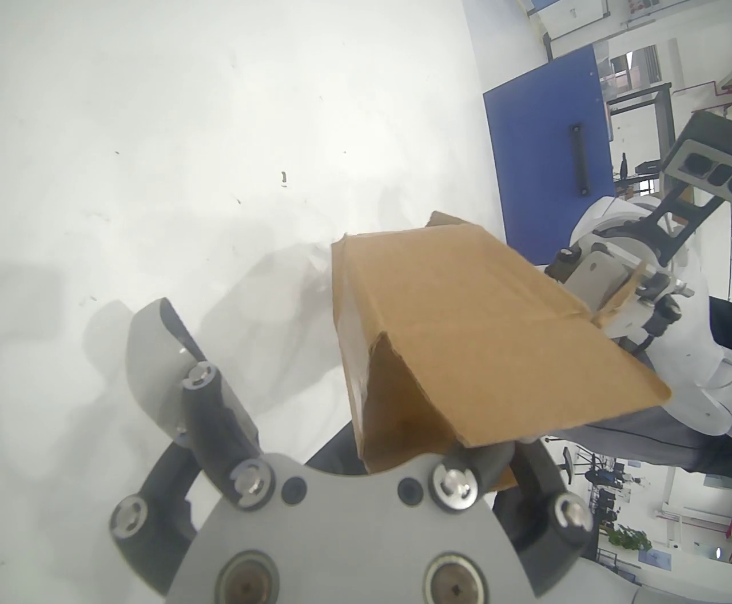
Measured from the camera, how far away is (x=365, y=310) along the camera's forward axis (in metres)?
0.091

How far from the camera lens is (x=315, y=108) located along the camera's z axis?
0.227m

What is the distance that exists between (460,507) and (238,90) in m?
0.247

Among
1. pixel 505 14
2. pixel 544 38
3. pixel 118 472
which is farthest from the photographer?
pixel 544 38

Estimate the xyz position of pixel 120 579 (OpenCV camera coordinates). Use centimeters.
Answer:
(-12.3, 14.6, 12.5)

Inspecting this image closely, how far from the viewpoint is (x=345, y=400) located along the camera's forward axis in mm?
244

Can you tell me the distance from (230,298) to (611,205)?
407 mm

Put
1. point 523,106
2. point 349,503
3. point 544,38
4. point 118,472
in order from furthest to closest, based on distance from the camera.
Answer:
1. point 544,38
2. point 523,106
3. point 118,472
4. point 349,503

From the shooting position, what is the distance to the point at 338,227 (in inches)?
9.57

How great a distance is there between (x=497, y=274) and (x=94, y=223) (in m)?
0.186

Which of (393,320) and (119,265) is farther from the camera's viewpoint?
(119,265)

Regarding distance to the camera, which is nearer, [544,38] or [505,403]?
[505,403]

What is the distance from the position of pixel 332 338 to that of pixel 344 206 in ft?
0.391

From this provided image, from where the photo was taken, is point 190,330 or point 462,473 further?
point 190,330

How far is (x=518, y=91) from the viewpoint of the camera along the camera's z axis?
1.744 feet

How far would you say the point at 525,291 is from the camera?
0.315 feet

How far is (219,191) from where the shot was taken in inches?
6.74

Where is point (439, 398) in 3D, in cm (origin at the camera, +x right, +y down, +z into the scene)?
(2.1, 2.4, 6.8)

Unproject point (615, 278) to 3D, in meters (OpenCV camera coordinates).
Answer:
(0.189, -0.017, 0.190)

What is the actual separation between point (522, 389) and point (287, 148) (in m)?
0.218

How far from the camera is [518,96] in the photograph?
1.749ft

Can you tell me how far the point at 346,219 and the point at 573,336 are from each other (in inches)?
8.05

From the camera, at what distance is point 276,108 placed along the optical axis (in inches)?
7.89
